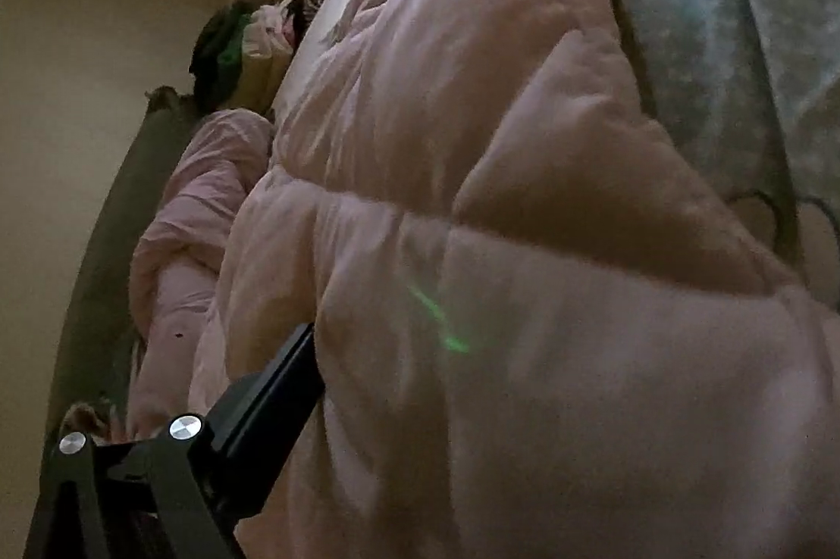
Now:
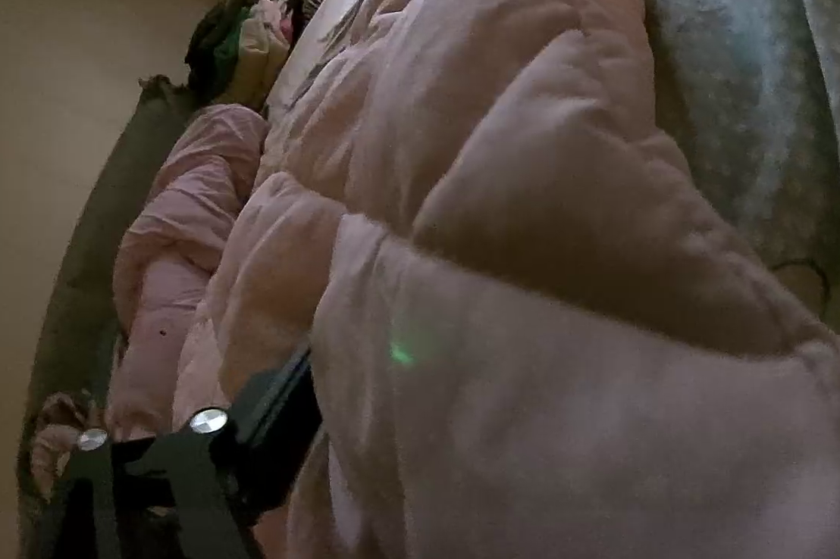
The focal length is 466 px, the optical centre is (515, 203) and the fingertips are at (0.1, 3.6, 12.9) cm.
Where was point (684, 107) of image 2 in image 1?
[643, 68]
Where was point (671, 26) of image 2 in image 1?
out of view
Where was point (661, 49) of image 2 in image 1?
[621, 18]
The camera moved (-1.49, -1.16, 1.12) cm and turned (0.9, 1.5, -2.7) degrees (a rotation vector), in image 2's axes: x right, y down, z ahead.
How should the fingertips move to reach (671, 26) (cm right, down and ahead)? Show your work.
Match in image 1: out of view, so can't triangulate
Depth by eye: about 14.9 cm
Right of the camera: about 5.5 cm
Down from the camera: about -6.2 cm
Offset = (right, down, depth) - fingertips = (5.5, -6.2, 14.9) - (0.1, 3.6, 12.9) = (5.4, -9.8, 2.0) cm
Between the fingers? no
